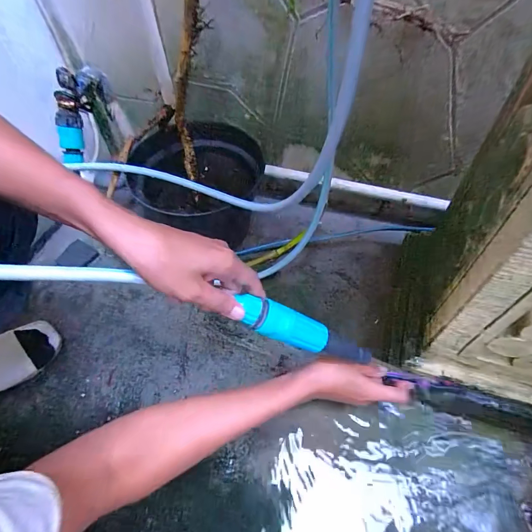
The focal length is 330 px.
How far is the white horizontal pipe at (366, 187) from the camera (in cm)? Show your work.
Opposite edges: (264, 169), (448, 207)
Physical span: about 35.9 cm
Apparent span = sqrt((448 - 264)^2 + (207 - 169)^2) = 188 px
Depth = focal length * physical span / apparent span = 330 * 35.9 / 188 = 63.0 cm
